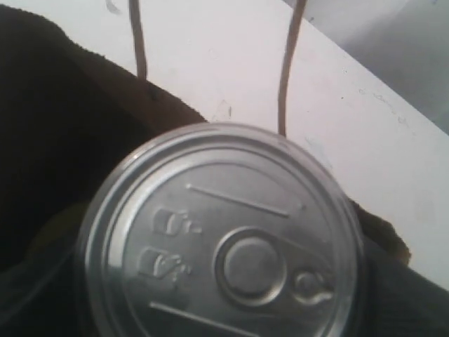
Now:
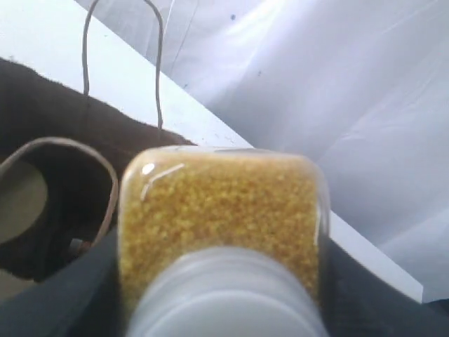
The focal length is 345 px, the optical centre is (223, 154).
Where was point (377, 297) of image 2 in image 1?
on the gripper
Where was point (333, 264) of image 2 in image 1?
on the gripper
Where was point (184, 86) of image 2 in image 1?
[311, 20]
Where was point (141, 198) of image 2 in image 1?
moved
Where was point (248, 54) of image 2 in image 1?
out of view
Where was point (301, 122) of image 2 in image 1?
out of view
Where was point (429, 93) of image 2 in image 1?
out of view
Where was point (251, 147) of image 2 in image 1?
[410, 107]
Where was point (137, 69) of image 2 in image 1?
[254, 1]
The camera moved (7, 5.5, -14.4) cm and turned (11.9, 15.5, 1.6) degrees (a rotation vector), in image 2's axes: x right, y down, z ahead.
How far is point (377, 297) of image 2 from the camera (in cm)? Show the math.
In image 1: it moves with the camera, so can't triangulate
Depth by eye ≈ 7.4 cm
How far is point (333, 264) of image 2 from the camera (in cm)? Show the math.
In image 1: it moves with the camera, so can't triangulate
Depth by eye ≈ 8.8 cm
